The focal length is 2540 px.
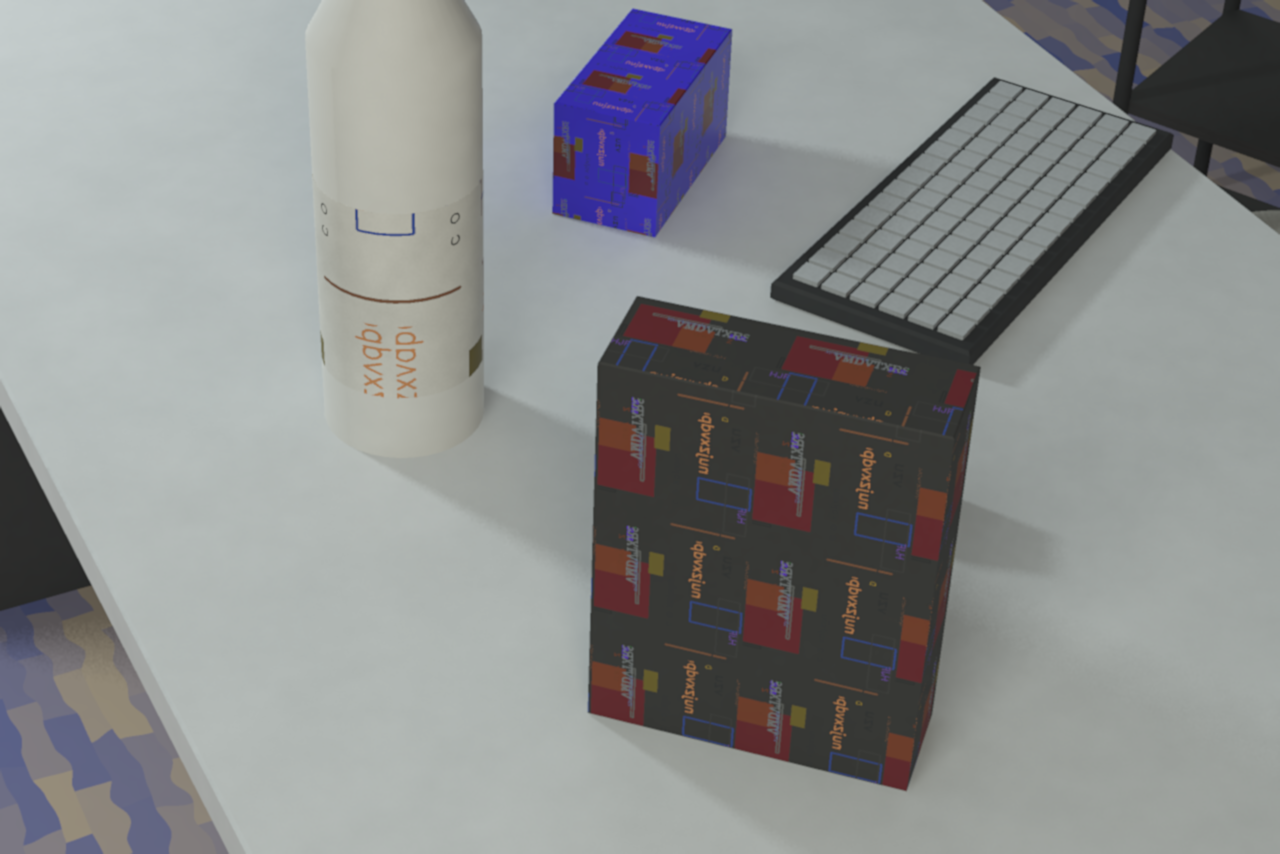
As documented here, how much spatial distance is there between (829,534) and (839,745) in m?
0.12

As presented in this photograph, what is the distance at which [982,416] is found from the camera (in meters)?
1.42

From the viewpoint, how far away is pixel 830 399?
107.7 cm

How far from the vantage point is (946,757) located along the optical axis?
1.20 meters

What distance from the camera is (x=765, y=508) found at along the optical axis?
3.644 ft

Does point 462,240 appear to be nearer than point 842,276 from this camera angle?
Yes

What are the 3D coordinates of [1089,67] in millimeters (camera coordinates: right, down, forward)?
(579, -463, 3276)

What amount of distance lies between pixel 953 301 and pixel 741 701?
1.259 feet

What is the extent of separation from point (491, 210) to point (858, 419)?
554mm

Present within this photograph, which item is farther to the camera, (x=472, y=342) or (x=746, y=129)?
(x=746, y=129)

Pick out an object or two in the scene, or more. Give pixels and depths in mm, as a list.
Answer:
- keyboard (973, 222): 1550 mm

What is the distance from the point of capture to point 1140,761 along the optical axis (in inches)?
47.41

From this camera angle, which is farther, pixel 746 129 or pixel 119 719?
pixel 119 719

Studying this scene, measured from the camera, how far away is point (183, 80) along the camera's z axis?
168.9cm

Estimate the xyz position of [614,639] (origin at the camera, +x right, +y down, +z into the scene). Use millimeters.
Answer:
(-12, 99, 1184)

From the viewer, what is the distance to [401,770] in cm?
118.3

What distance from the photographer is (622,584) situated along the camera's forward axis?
1162mm

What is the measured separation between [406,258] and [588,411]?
0.17m
